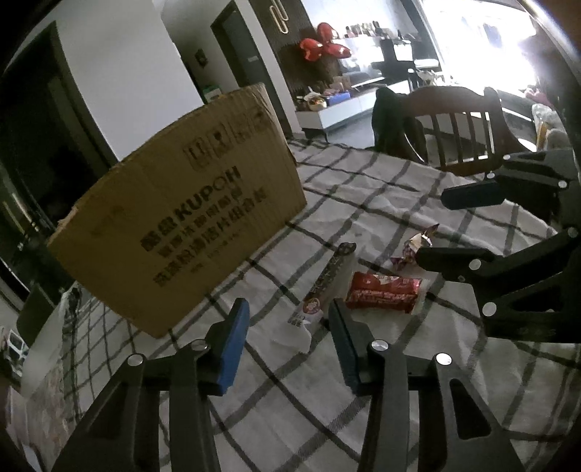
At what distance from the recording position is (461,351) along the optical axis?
0.333ft

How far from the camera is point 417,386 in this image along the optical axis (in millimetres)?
61

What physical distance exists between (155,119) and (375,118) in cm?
117.3

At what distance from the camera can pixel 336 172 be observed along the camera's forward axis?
0.29 meters

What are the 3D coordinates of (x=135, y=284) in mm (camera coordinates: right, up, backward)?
(-129, -31, -156)

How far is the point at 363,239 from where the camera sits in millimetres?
197

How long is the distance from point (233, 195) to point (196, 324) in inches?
5.03

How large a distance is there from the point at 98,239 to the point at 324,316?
182mm

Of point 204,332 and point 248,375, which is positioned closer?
point 248,375

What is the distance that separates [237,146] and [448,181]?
0.23 m

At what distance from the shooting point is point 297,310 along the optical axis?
0.540 feet

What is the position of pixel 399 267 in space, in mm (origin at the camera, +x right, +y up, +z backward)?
(89, -16, -163)

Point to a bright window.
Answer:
[472, 36]

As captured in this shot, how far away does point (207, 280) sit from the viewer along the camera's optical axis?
0.682 ft

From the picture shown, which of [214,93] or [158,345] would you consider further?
[214,93]

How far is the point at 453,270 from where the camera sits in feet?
0.32

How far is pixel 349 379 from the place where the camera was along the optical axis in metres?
0.07

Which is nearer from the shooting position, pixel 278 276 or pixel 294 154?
pixel 278 276
